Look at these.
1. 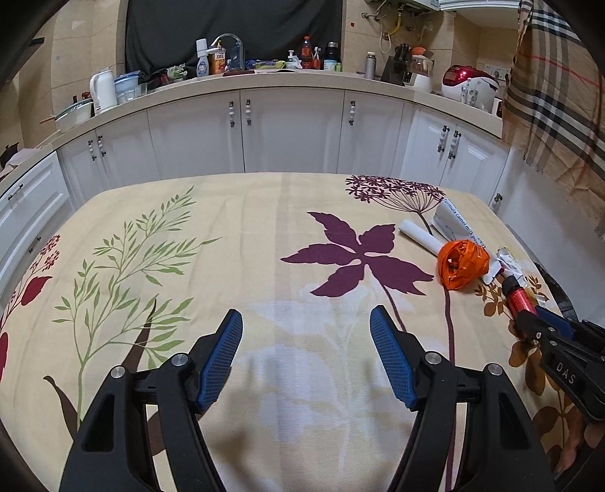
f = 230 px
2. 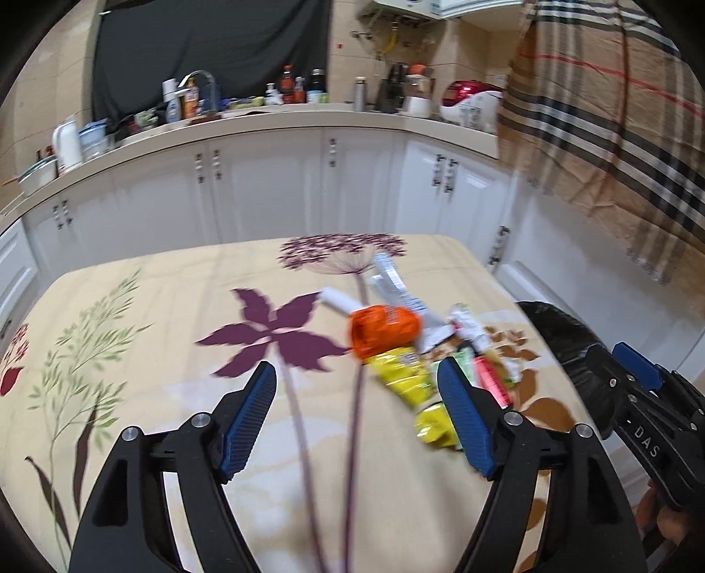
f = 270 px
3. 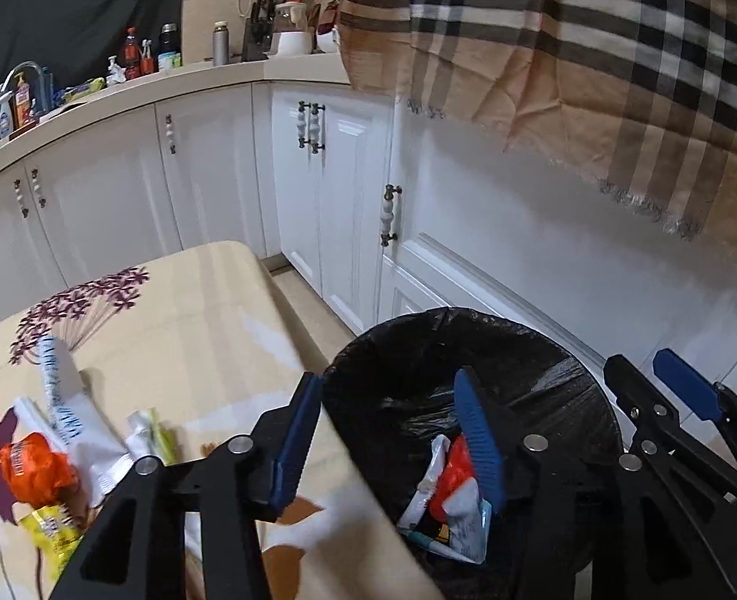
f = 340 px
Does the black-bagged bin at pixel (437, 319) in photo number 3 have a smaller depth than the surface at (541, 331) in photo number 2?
yes

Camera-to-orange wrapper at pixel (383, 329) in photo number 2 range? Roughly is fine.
8 inches

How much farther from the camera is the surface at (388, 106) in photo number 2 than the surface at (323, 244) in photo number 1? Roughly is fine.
36 inches

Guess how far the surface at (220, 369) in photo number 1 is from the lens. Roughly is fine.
3 inches

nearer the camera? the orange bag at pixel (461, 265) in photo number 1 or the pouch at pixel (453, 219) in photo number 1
the orange bag

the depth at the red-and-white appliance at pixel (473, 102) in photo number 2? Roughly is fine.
29 inches

